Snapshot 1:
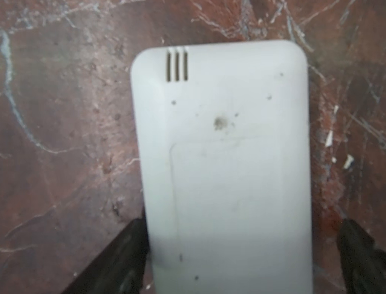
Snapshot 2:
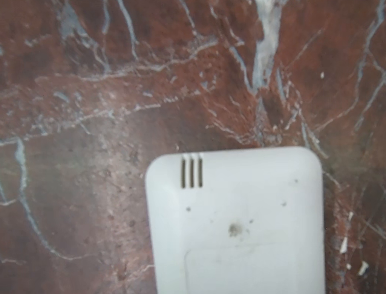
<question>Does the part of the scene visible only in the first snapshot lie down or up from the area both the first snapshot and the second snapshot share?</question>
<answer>down</answer>
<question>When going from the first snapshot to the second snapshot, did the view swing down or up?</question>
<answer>up</answer>
